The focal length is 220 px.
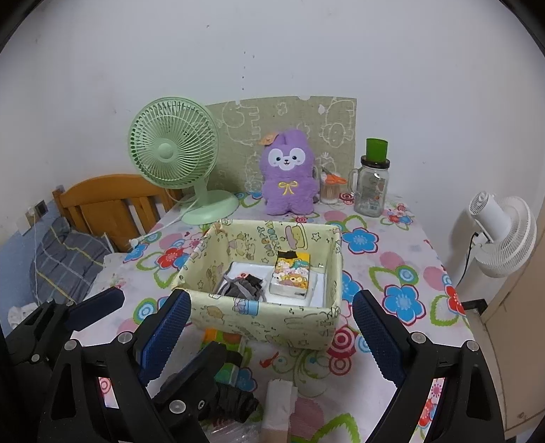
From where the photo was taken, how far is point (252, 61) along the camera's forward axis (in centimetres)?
46.2

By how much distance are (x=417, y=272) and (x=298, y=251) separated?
23.7cm

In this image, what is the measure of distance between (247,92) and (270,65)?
101 millimetres

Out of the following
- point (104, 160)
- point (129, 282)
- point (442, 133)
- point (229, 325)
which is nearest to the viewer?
point (229, 325)

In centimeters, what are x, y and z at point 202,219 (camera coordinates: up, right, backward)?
(0.5, -17.7, -53.5)

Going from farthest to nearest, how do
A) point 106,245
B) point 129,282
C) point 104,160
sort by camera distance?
point 106,245
point 104,160
point 129,282

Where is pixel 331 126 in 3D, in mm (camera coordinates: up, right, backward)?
(258, 158, -533)

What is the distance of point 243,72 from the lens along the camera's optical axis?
0.482 meters

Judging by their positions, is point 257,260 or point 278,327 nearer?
point 278,327

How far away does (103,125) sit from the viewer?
1.929 feet

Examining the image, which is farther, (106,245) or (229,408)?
(106,245)

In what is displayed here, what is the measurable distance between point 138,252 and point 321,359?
1.501 ft

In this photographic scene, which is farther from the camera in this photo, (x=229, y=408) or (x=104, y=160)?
(x=104, y=160)

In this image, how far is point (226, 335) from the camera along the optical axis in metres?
0.247

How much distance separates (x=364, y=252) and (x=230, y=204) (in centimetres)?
36.2

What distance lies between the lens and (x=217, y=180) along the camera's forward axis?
0.670 m

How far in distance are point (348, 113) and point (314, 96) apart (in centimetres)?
10.1

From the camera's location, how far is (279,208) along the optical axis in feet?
1.727

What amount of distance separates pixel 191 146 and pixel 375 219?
0.450m

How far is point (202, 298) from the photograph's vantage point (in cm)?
21.6

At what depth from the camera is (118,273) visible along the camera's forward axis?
1.277 ft

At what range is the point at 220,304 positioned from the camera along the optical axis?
0.697 feet

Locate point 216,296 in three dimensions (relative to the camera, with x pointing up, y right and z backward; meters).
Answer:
(-0.079, -0.059, -0.215)
